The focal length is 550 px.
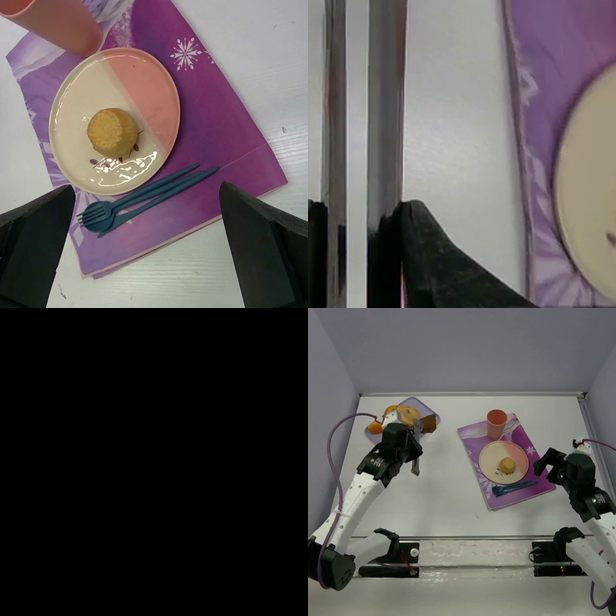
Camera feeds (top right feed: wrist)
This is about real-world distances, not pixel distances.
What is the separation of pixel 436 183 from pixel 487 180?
0.041 meters

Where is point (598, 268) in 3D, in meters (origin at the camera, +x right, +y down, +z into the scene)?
(0.106, 0.090, 0.451)

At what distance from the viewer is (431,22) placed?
38.0cm

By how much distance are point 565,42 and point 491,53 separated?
64 millimetres

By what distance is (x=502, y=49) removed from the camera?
0.410 metres

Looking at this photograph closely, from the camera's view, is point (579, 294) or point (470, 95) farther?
point (579, 294)

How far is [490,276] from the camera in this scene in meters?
0.090

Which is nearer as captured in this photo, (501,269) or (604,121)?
(501,269)

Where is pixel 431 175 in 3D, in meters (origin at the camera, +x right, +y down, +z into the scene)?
(-0.022, 0.015, 0.383)

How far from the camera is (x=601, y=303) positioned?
45.6cm

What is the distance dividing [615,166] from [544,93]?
0.090 metres

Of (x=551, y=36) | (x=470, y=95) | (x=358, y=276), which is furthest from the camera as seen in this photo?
(x=551, y=36)

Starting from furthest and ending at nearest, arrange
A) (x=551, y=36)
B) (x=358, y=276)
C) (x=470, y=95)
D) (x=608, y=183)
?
(x=608, y=183)
(x=551, y=36)
(x=470, y=95)
(x=358, y=276)

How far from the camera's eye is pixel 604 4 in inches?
17.92

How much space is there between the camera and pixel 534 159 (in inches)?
16.48

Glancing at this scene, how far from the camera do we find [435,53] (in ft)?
1.254

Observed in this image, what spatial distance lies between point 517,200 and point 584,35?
14.0 cm

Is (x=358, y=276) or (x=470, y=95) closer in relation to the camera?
(x=358, y=276)

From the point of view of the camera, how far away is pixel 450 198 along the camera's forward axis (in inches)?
15.41

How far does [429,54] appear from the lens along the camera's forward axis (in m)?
0.380

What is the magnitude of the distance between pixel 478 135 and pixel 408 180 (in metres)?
0.064

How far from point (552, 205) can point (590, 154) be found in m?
0.053

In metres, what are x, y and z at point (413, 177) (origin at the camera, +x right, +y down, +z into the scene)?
(-0.034, 0.016, 0.376)
